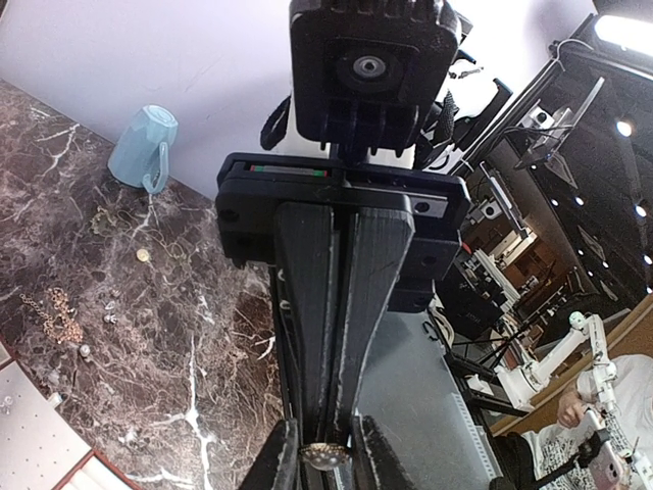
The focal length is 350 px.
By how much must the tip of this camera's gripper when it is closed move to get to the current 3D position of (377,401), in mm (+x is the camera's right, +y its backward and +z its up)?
(88, -402, -183)

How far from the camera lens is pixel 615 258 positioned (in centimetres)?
332.8

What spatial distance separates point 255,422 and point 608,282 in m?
5.121

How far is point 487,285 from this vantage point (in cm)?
377.9

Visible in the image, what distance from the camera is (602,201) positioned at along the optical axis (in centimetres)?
324.7

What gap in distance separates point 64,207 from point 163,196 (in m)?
0.184

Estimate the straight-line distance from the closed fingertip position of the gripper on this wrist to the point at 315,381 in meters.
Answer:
0.016

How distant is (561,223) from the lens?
4170 mm

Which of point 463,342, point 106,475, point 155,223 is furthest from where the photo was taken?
point 463,342

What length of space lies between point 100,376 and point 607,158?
432.2 centimetres

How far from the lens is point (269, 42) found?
53.2cm

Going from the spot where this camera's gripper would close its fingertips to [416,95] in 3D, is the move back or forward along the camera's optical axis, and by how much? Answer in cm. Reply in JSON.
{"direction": "back", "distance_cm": 1.7}

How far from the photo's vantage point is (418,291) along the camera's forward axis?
0.156 meters

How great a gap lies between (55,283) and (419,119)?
353 mm

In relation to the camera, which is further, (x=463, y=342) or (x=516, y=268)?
(x=516, y=268)

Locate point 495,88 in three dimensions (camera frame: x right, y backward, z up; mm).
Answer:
(223, -371, 199)

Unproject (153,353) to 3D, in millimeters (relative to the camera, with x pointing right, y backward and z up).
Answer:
(-164, -311, -106)

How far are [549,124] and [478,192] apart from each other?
244 mm

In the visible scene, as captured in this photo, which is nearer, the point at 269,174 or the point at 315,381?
the point at 315,381

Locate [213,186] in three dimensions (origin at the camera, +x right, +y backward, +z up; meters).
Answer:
(-0.205, -0.661, 0.118)

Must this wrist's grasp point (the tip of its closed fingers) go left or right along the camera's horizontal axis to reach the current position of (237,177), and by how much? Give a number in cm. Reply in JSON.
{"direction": "left", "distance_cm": 3.2}

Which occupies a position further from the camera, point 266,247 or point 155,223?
point 155,223

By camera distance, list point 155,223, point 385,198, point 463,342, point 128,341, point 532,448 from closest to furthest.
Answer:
point 385,198, point 128,341, point 155,223, point 532,448, point 463,342

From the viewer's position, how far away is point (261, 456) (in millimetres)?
71

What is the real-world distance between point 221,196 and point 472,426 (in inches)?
29.46

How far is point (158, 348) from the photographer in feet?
1.053

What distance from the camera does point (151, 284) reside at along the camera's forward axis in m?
0.375
